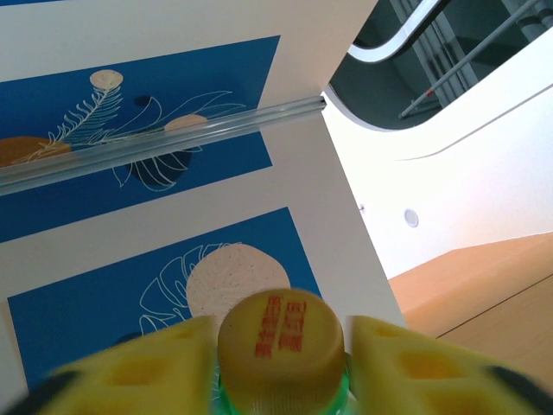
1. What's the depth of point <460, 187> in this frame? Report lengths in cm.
191 centimetres
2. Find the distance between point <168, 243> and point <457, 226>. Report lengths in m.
1.82 metres
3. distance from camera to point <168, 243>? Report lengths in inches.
30 inches
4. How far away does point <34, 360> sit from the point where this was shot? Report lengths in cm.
64 centimetres
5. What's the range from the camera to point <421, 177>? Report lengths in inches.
86 inches
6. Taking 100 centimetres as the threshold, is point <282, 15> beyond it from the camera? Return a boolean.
False
